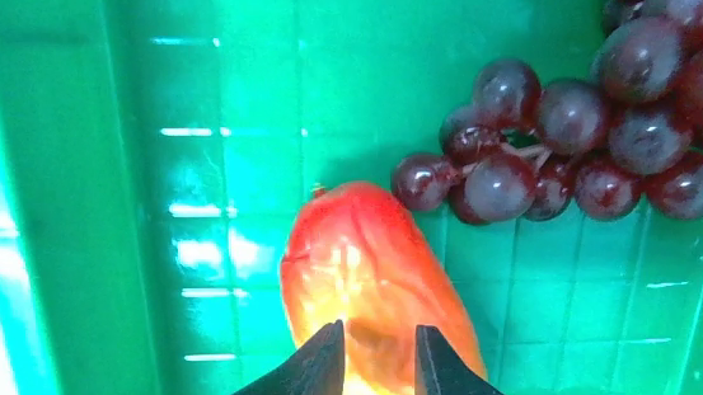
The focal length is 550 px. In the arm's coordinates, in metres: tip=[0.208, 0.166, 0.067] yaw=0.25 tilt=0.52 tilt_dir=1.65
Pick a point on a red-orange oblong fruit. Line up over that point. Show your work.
Red-orange oblong fruit: at (362, 276)
Where the gripper would land: (379, 326)
Error right in the picture ≈ -0.004 m
Error up in the picture ≈ 0.012 m
Picture right, in the arm's axes = (cos(yaw), sin(yaw)) = (cos(0.25), sin(0.25)) = (0.969, 0.247)
Picture up, in the arm's axes = (-sin(yaw), cos(yaw)) = (-0.247, 0.969)
Move = error right × picture right + error up × picture up = -0.004 × (0.969, 0.247) + 0.012 × (-0.247, 0.969) = (-0.007, 0.011) m
Target = tip + move = (0.208, 0.166) + (-0.007, 0.011) = (0.201, 0.177) m
Length of the move = √((-0.007)² + 0.011²) = 0.013 m
Lined up to begin with (within 0.02 m)? 0.013 < 0.02, so yes
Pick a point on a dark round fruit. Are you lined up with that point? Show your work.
Dark round fruit: at (682, 189)
Where the gripper would land: (379, 326)
Error right in the picture ≈ 0.084 m
Error up in the picture ≈ 0.036 m
Picture right, in the arm's axes = (cos(yaw), sin(yaw)) = (cos(0.25), sin(0.25)) = (0.969, 0.247)
Picture up, in the arm's axes = (-sin(yaw), cos(yaw)) = (-0.247, 0.969)
Move = error right × picture right + error up × picture up = 0.084 × (0.969, 0.247) + 0.036 × (-0.247, 0.969) = (0.073, 0.056) m
Target = tip + move = (0.208, 0.166) + (0.073, 0.056) = (0.281, 0.222) m
Length of the move = √(0.073² + 0.056²) = 0.092 m
Lined up (within 0.02 m)? 0.092 ≥ 0.02, so no
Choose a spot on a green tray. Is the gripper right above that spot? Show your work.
Green tray: at (164, 90)
Where the gripper would land: (379, 326)
Error right in the picture ≈ -0.064 m
Error up in the picture ≈ 0.061 m
Picture right, in the arm's axes = (cos(yaw), sin(yaw)) = (cos(0.25), sin(0.25)) = (0.969, 0.247)
Picture up, in the arm's axes = (-sin(yaw), cos(yaw)) = (-0.247, 0.969)
Move = error right × picture right + error up × picture up = -0.064 × (0.969, 0.247) + 0.061 × (-0.247, 0.969) = (-0.077, 0.043) m
Target = tip + move = (0.208, 0.166) + (-0.077, 0.043) = (0.131, 0.209) m
Length of the move = √((-0.077)² + 0.043²) = 0.088 m
Lined up (within 0.02 m)? 0.088 ≥ 0.02, so no
